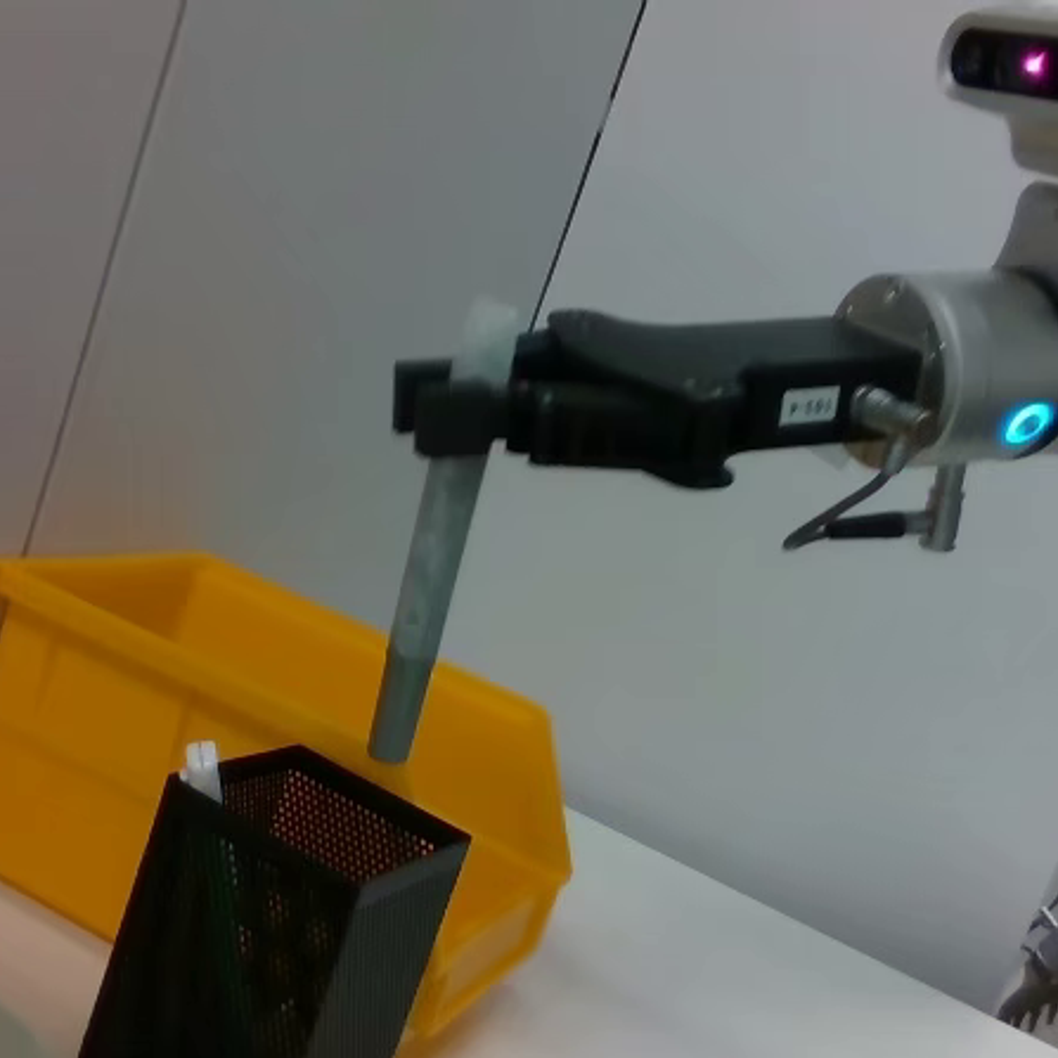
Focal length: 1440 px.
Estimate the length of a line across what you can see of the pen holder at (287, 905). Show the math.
Actual size ≈ 9.4 cm
Edges: (126, 914), (410, 1005)
Size in pixels = sqrt((410 - 126)^2 + (1005 - 914)^2) = 298 px
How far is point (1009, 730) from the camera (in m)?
0.822
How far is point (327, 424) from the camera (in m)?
0.728
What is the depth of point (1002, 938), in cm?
83.4
